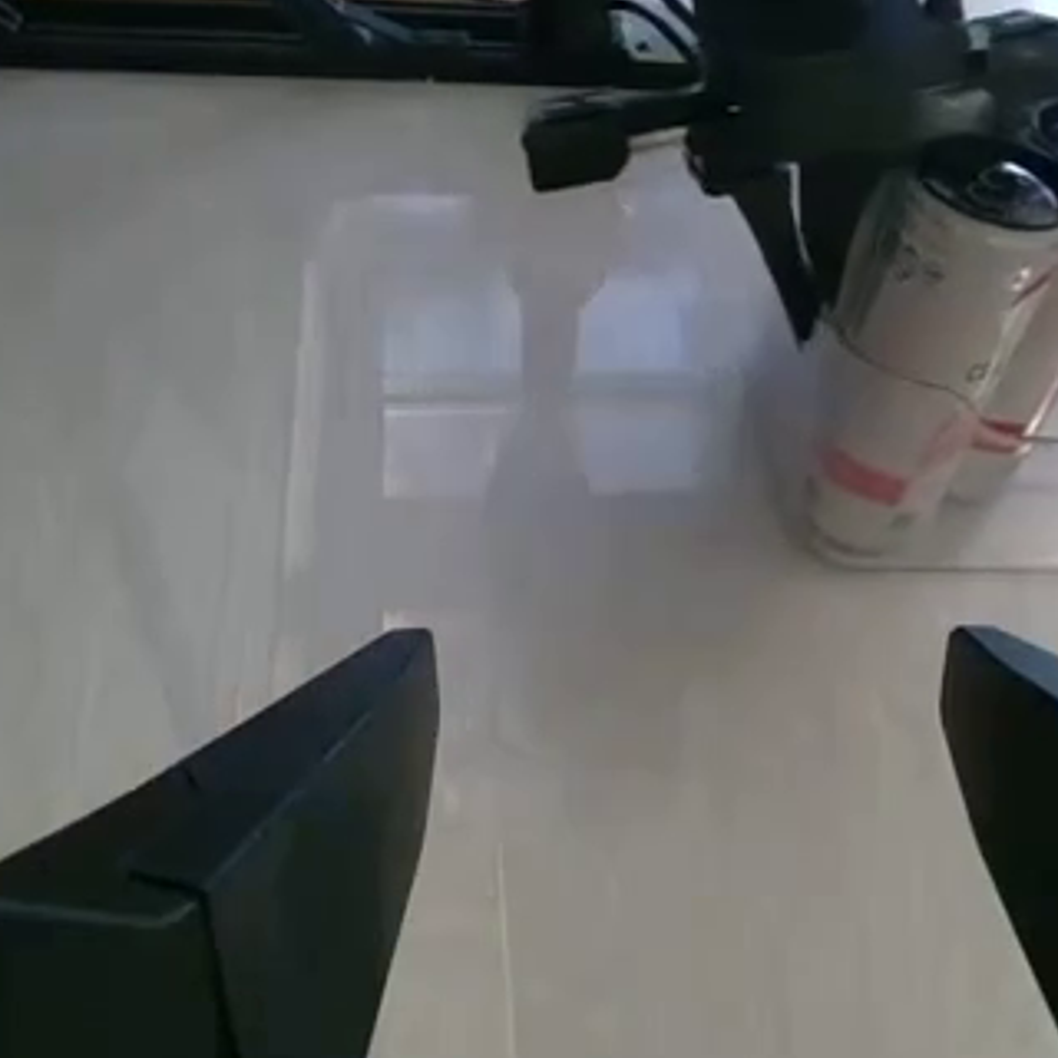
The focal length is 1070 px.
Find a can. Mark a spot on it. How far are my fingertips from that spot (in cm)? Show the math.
Where the fingertips would meet: at (710, 668), depth ~ 10.9 cm
Can: at (970, 219), depth ~ 33.2 cm
Forward = object depth - fingertip depth = 33.2 - 10.9 = 22.3 cm
Right of the fingertips ~ 10.3 cm
Down from the fingertips ~ -10.1 cm
Total distance = sqrt(forward**2 + right**2 + down**2) = sqrt(22.3**2 + 10.3**2 + (-10.1)**2) = 26.6 cm
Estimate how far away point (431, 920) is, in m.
0.332
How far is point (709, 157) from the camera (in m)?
0.348
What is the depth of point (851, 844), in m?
0.363
